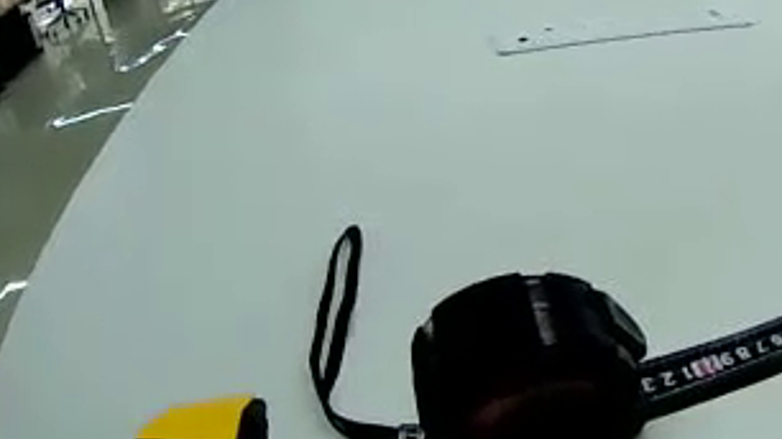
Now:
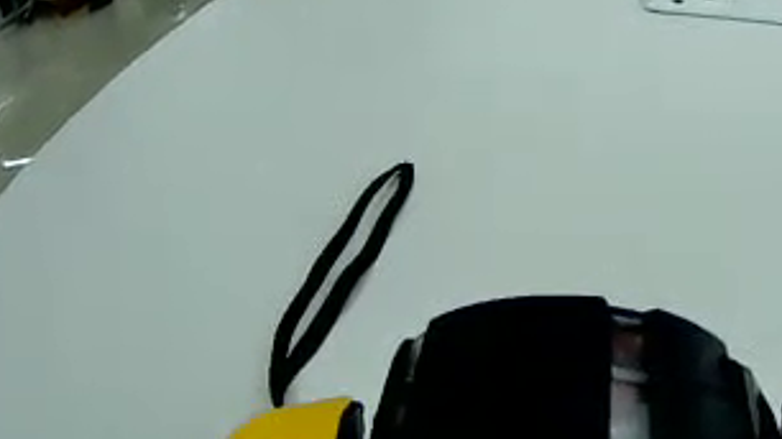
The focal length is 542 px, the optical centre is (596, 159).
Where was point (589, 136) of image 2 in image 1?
[479, 172]
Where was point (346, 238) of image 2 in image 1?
[331, 290]
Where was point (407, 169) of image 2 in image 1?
[354, 231]
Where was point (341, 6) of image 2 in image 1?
[244, 101]
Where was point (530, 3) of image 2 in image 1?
[403, 67]
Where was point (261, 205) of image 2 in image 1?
[253, 283]
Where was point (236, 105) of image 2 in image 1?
[193, 210]
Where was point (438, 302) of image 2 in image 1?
[411, 315]
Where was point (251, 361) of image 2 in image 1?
[295, 394]
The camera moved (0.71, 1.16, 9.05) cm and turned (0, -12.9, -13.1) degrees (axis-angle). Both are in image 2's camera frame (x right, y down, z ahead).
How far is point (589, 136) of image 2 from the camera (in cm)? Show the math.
Same point in image 1: (479, 172)
Lens distortion: small
With the camera's turn undone = (479, 172) rotated by (0, 12.9, 13.1) degrees = (602, 159)
Shift in y = 159 − 136 = 23 px
Pixels from centre = 159 − 159 = 0 px
Depth = (focal length × move down − pixels from centre × move ahead) / shift = (542 × 1.16 − 0 × 9.05) / 23 = (628.72 − 0) / 23 = 628.72 / 23 = 27.3 cm
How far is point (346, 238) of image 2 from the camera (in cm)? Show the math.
Same point in image 1: (331, 290)
Lens distortion: too large to triangulate
Estimated depth ≈ 20.2 cm
